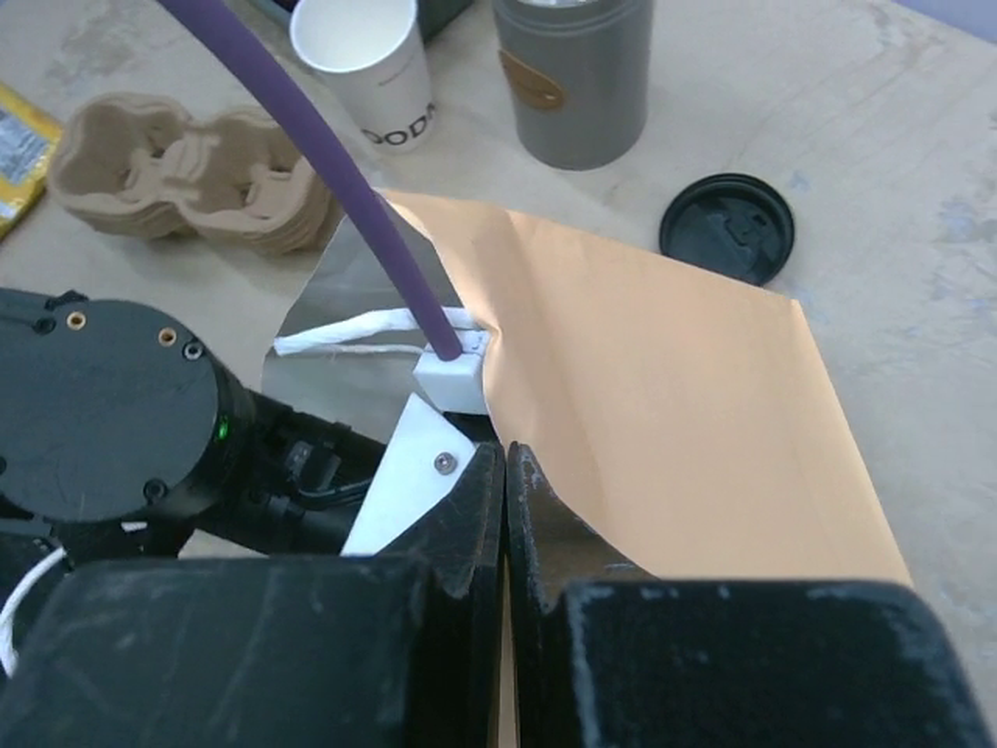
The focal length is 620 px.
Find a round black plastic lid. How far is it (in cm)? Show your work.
Pixel: (728, 226)
Edges: (672, 204), (792, 244)
Size in the image = √((792 − 672)² + (244 − 204)²) = 126 px
Real size ≈ 8.8 cm
Depth = focal length × real size / size in the image = 620 × 8.8 / 126 = 43.3 cm
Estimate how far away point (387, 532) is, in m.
0.156
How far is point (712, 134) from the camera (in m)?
0.474
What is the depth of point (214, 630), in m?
0.032
